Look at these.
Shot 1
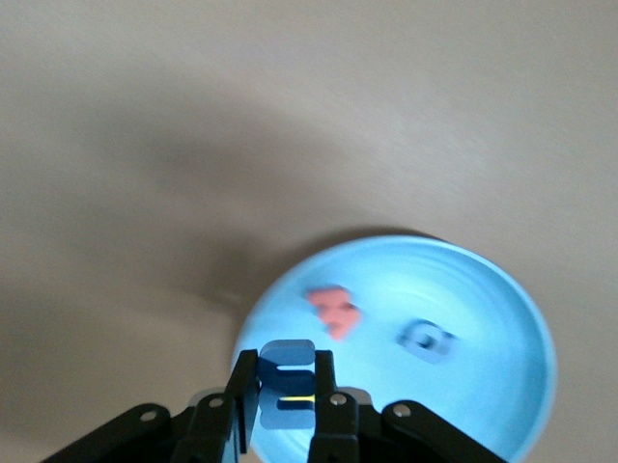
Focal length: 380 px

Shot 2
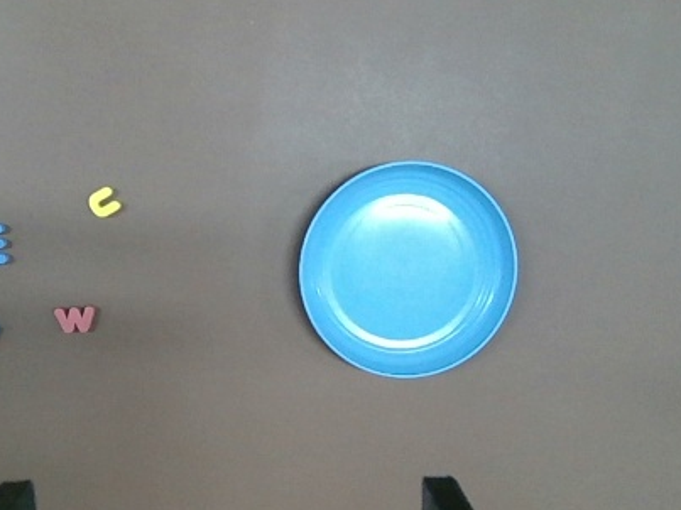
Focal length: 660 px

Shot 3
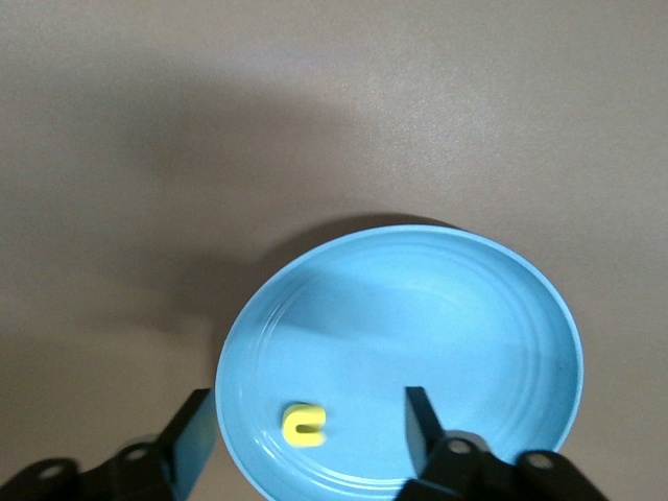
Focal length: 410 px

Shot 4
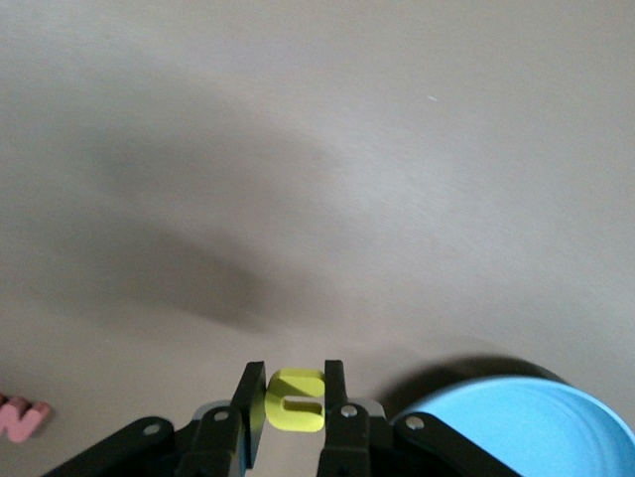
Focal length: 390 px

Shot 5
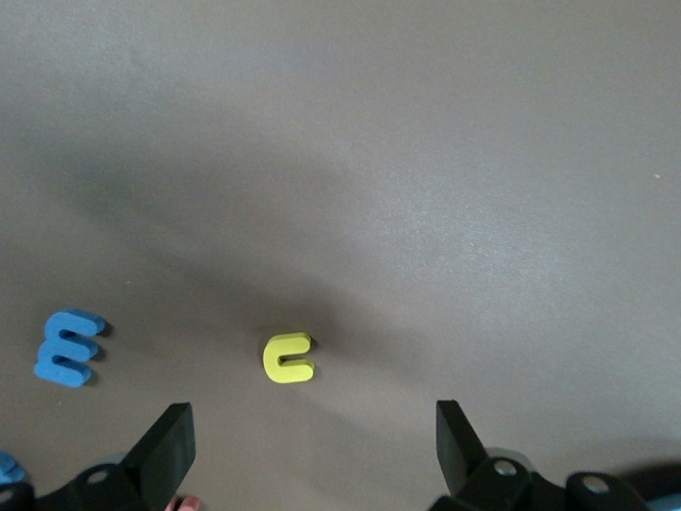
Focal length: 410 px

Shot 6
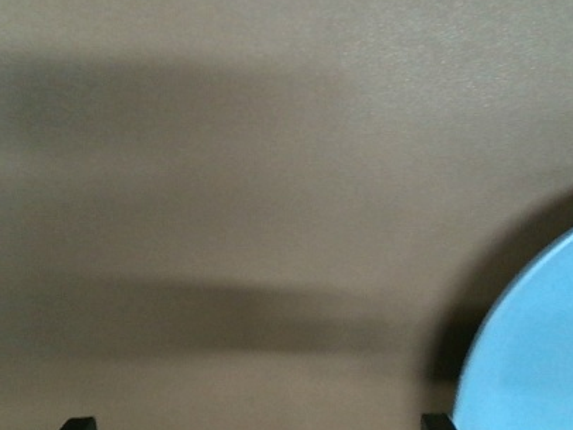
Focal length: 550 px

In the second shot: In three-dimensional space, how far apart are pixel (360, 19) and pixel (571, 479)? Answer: 19.1 inches
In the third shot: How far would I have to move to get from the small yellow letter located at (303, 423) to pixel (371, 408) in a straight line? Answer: 1.6 inches
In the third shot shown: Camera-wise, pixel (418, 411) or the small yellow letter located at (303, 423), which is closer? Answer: pixel (418, 411)
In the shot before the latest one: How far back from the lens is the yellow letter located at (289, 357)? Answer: 8.4 inches
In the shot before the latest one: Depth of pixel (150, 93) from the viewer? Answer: 7.5 inches
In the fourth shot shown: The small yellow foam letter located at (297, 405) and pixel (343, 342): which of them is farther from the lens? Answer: pixel (343, 342)
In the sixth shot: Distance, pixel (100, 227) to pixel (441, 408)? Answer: 6.5 inches
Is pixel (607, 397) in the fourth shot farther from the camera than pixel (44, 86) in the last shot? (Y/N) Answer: Y
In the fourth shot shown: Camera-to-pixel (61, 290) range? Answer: 8.7 inches
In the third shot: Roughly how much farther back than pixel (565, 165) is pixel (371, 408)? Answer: 1.4 inches
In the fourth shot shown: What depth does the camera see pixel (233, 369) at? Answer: 9.3 inches
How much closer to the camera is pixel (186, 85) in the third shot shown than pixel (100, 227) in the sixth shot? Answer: 1.1 inches
